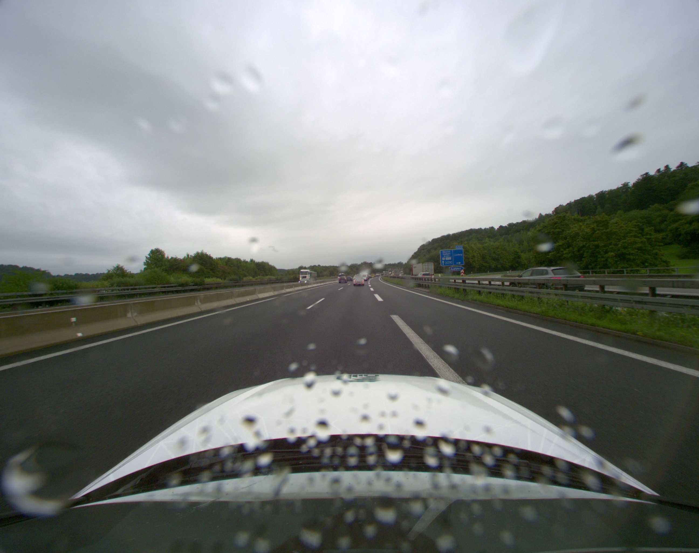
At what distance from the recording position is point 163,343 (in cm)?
646

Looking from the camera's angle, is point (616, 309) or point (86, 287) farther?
point (86, 287)

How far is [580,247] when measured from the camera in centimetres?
3271

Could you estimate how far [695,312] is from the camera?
5.33 meters

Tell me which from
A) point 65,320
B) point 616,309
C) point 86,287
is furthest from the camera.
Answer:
point 86,287

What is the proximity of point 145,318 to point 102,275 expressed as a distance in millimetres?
69900

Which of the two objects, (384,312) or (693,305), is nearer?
(693,305)

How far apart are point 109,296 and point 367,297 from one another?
958 inches

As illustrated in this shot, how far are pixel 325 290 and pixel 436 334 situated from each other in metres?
22.3

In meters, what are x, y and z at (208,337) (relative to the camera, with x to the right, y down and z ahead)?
(-3.90, 1.65, 7.01)

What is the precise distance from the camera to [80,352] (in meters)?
5.76

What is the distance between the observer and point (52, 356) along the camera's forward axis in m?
5.47

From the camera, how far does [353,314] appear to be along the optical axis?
1065cm

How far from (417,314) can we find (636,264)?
3143cm

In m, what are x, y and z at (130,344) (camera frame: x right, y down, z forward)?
(-5.43, 1.65, 6.34)

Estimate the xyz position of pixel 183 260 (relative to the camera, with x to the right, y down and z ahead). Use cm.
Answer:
(-5144, -435, 7889)

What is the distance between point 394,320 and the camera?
8869mm

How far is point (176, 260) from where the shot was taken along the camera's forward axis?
7695 centimetres

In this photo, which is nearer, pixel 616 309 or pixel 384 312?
pixel 616 309

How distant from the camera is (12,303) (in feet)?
56.8

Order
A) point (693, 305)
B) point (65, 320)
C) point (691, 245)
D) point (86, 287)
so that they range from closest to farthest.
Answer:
1. point (693, 305)
2. point (65, 320)
3. point (86, 287)
4. point (691, 245)

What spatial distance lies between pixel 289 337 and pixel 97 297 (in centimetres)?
2934

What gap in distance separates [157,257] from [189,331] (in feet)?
272
